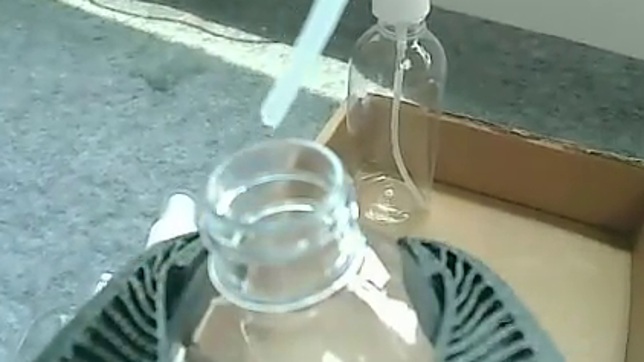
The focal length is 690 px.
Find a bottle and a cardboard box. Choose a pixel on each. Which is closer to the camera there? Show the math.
Bottle: pixel (399, 64), depth ≈ 27.4 cm
Cardboard box: pixel (577, 225), depth ≈ 32.3 cm
Comparison: 27.4 < 32.3
Answer: bottle
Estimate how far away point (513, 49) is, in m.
0.454
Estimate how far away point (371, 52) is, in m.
0.278
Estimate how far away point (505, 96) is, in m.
0.410
